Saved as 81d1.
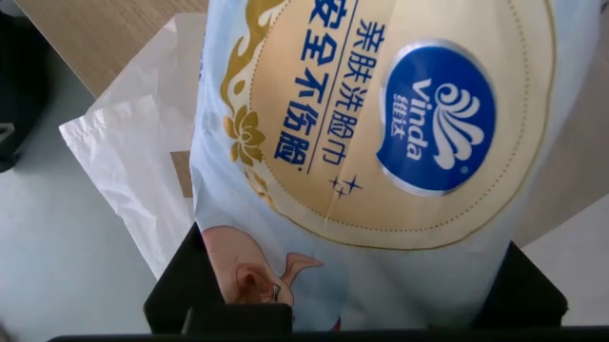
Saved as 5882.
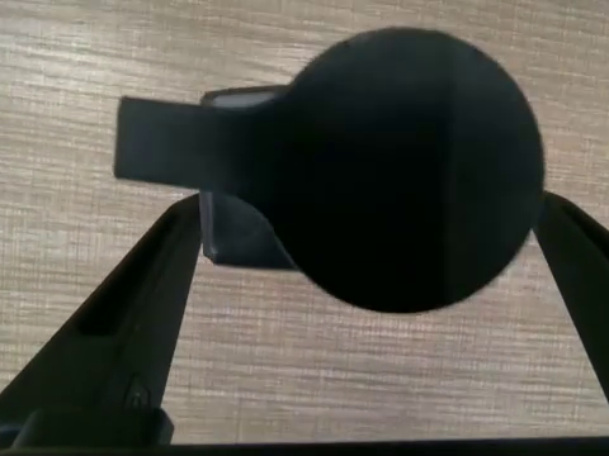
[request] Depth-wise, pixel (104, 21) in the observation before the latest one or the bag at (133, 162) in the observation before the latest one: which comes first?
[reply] the bag at (133, 162) in the observation before the latest one
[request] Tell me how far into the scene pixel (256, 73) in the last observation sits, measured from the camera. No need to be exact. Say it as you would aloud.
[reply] eighteen centimetres
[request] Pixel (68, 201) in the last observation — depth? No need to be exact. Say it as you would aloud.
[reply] eighteen centimetres
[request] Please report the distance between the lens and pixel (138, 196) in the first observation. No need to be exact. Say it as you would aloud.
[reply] fourteen centimetres
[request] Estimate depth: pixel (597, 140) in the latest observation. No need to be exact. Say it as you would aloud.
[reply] eighteen centimetres
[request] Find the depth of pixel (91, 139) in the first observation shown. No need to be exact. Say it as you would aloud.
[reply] fourteen centimetres
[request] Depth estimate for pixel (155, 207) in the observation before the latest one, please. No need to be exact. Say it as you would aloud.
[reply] fourteen centimetres
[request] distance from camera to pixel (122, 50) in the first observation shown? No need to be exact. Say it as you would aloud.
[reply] twenty-four centimetres
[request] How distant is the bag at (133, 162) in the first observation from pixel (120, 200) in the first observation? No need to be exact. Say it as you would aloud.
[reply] two centimetres
